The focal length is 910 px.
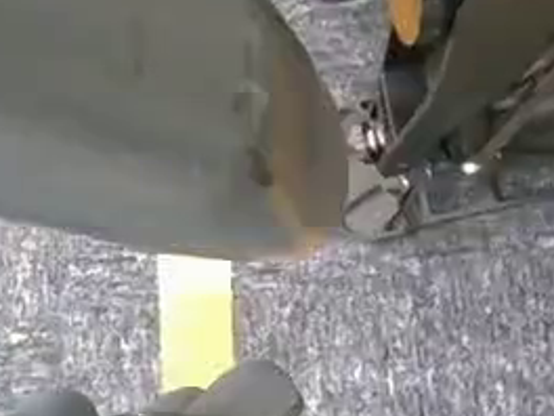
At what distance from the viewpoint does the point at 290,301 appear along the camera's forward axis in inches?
28.40

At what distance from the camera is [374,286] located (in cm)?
69.6

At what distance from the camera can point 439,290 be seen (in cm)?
67.8

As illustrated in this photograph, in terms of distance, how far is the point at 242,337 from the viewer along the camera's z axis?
0.732 m

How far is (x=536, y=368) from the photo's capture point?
645 millimetres

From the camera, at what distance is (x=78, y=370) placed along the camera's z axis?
78.3 cm

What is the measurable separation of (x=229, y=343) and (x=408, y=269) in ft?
0.492

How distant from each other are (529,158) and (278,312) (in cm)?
21.1

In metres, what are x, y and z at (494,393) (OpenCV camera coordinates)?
(0.137, 0.121, 0.653)

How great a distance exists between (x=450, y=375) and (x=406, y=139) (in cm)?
17.4

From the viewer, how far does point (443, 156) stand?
0.651 meters

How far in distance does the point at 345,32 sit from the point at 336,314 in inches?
8.64

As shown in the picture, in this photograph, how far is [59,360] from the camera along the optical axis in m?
0.792

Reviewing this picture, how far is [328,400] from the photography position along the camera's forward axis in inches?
27.47

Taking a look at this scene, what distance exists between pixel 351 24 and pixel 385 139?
14.5 centimetres

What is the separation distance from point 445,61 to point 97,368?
0.447 m

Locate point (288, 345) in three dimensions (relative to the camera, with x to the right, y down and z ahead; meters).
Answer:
(0.006, 0.104, 0.715)

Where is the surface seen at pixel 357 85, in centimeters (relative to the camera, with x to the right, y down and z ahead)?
(5.9, -9.5, 73.1)
